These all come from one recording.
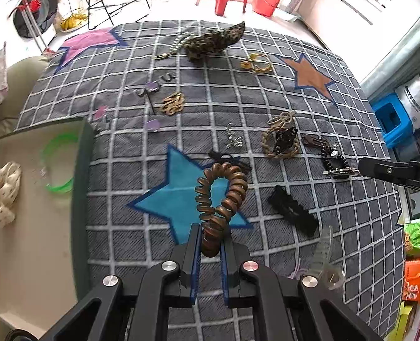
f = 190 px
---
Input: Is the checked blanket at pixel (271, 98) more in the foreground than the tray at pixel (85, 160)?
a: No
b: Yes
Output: a
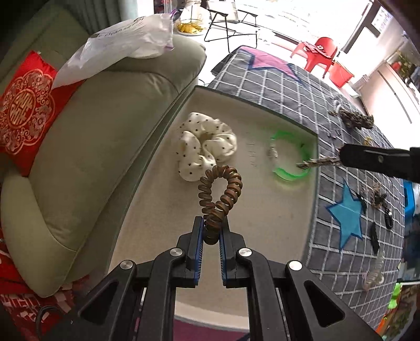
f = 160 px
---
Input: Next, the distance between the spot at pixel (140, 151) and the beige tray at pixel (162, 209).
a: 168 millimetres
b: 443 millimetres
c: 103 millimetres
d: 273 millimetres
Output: d
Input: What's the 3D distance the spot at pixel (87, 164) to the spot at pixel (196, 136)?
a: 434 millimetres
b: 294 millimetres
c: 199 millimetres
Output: b
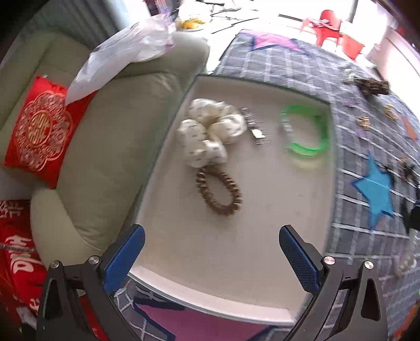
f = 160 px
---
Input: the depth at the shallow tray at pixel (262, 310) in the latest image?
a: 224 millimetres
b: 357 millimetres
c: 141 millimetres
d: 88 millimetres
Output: c
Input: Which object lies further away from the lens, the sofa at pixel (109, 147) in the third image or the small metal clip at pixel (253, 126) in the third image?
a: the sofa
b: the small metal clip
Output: a
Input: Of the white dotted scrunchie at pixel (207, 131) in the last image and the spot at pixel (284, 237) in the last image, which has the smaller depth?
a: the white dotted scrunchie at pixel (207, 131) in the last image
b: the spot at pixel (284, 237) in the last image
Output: b
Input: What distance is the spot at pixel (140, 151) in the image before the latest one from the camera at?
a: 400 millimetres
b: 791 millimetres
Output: a
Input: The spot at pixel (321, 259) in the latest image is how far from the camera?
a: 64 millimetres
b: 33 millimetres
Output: a
